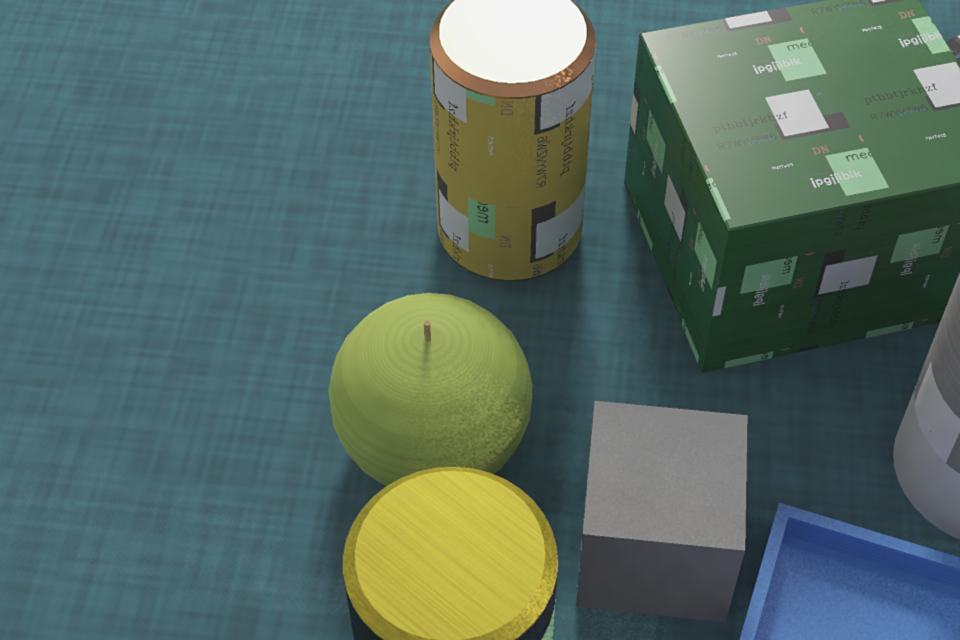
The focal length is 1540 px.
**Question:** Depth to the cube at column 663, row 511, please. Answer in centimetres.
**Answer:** Around 55.0 centimetres

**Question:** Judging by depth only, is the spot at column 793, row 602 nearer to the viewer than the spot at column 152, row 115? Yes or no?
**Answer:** Yes

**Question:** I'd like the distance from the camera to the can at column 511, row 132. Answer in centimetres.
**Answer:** Around 60.6 centimetres

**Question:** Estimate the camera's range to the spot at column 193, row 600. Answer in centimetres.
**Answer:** Around 59.3 centimetres

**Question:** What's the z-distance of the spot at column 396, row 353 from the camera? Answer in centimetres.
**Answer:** Around 57.4 centimetres

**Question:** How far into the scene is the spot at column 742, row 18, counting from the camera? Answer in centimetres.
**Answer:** Around 64.9 centimetres

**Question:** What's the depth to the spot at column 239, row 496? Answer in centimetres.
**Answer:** Around 62.1 centimetres

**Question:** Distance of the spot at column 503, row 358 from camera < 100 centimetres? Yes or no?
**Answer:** Yes

